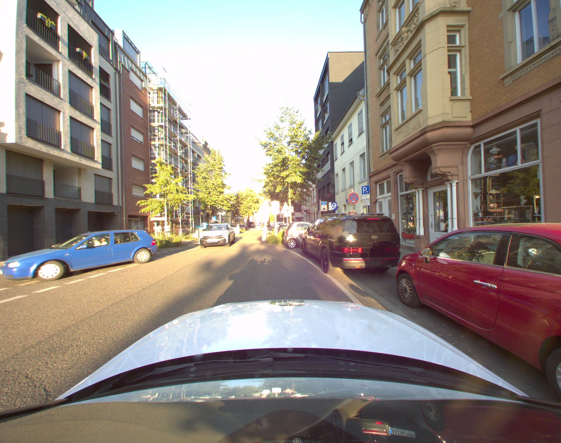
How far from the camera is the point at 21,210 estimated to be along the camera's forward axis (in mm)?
11774

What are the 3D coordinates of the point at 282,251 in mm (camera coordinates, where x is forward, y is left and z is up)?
(10658, 81, -1563)

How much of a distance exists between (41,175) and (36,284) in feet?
34.6

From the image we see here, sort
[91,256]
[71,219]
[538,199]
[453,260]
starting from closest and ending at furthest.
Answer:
[453,260], [538,199], [91,256], [71,219]

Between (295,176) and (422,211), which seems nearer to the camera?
(422,211)

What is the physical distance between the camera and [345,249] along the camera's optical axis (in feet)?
17.6

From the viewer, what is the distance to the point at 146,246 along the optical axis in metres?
8.75

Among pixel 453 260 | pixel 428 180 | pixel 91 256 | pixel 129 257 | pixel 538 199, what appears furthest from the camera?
pixel 428 180

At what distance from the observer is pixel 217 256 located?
935cm

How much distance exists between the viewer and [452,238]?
2900mm

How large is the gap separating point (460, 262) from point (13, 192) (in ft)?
61.0

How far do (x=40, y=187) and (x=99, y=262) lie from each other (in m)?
9.81

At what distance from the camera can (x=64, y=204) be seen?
13567mm

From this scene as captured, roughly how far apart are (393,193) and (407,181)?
2637 mm

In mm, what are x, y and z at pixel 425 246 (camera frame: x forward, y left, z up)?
(3431, -2302, -419)

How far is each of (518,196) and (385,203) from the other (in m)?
6.70

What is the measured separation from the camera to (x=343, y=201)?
19.9 metres

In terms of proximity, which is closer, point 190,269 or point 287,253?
point 190,269

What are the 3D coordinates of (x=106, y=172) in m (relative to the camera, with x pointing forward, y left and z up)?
(17.07, 14.44, 3.83)

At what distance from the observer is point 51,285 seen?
5.83 meters

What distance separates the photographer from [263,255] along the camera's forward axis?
9.57m

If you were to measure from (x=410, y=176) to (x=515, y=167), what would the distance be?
10.7 ft

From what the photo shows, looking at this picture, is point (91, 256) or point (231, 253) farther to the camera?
point (231, 253)
